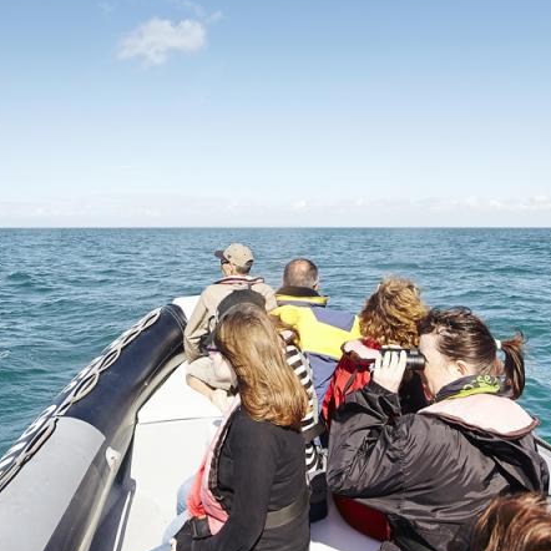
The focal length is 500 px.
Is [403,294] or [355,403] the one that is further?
[403,294]

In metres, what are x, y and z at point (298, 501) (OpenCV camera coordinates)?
(0.08, 0.81, 1.81)

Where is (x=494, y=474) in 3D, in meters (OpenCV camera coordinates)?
(0.71, 0.64, 1.62)

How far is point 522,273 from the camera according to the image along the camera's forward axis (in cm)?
1791

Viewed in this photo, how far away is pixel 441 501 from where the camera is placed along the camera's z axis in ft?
5.27

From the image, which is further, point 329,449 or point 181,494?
point 181,494

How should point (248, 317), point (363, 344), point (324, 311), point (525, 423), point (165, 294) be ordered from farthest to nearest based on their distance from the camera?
point (165, 294)
point (324, 311)
point (363, 344)
point (248, 317)
point (525, 423)

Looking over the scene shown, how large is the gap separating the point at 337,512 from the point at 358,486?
1.21 metres

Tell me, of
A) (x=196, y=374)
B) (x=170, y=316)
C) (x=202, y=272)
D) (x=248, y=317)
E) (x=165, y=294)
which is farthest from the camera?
(x=202, y=272)

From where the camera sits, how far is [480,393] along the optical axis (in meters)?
1.71

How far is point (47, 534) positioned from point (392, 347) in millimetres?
1669

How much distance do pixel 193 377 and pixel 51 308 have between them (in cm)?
923

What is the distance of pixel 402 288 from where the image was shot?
2.39 m

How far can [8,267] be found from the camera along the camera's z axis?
72.0 ft

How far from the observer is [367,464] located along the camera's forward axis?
1626mm

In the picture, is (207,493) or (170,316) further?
(170,316)

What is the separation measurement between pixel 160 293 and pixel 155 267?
8.62 m

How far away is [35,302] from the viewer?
1277cm

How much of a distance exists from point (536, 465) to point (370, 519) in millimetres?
1051

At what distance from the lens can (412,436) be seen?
61.2 inches

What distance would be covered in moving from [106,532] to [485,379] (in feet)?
7.85

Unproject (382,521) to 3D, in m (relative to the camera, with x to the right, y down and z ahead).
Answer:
(0.50, 1.16, 2.39)

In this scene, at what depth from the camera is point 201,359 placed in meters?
4.05
